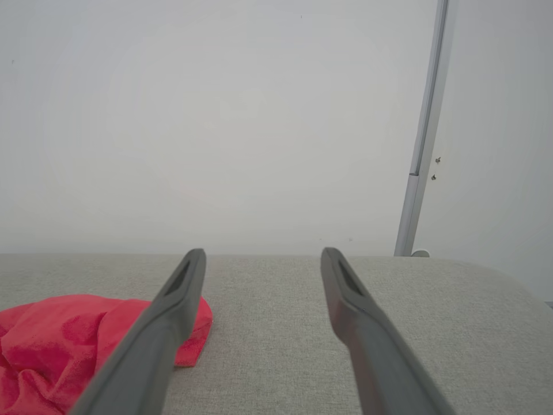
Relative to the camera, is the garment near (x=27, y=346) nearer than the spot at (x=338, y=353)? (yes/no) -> Yes.
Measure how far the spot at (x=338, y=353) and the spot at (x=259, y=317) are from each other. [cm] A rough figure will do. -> 9 cm.
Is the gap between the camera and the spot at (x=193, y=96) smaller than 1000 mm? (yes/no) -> Yes.
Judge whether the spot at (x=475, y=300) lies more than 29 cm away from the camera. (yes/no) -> Yes.
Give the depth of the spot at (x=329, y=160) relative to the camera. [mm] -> 602 mm.
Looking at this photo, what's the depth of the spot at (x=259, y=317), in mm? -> 331 mm.
